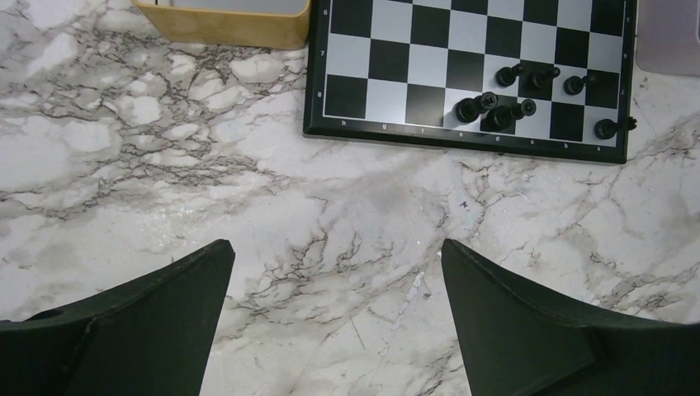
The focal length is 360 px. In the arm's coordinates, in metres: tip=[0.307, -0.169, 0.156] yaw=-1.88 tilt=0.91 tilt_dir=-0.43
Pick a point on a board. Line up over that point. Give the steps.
Board: pixel (407, 55)
Where the gripper would land: (316, 231)
Error right in the image ≈ 0.070 m
Error up in the image ≈ 0.138 m
Image right, in the arm's axes = (cos(yaw), sin(yaw)) = (cos(-1.88), sin(-1.88)) = (-0.304, -0.953)
Image up, in the arm's axes = (-sin(yaw), cos(yaw)) = (0.953, -0.304)
Move = error right × image right + error up × image up = 0.070 × (-0.304, -0.953) + 0.138 × (0.953, -0.304) = (0.110, -0.109) m
Target = tip + move = (0.307, -0.169) + (0.110, -0.109) = (0.417, -0.278) m
Distance to move = √(0.110² + (-0.109)²) = 0.155 m
Already lined up (within 0.02 m)? 0.155 ≥ 0.02, so no
